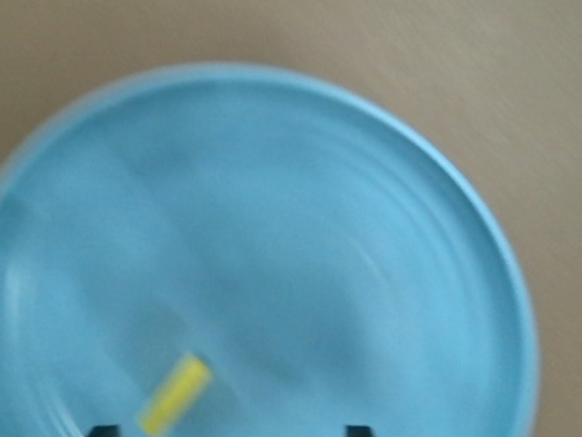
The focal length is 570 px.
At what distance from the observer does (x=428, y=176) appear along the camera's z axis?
0.188m

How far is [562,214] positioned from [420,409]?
8.4cm

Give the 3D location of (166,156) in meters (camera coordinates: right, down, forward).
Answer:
(-0.043, -0.021, 0.195)

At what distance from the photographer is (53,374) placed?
0.688ft

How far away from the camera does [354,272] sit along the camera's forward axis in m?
0.200

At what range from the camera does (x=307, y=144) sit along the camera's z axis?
19.2 cm

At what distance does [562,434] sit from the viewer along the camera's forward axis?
0.209 m

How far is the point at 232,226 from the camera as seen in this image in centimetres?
20.1

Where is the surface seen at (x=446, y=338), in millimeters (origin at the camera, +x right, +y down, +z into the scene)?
(54, 42, 200)

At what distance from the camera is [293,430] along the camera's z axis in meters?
0.212

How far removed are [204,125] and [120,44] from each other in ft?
0.143

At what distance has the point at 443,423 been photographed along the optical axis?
204 mm

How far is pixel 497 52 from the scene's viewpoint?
189mm

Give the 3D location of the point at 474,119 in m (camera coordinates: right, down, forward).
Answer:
(0.061, -0.033, 0.193)

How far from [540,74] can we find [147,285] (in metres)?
0.153

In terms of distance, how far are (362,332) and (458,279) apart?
3.8cm

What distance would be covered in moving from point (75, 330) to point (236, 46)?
0.119m

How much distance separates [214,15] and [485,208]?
0.111 m
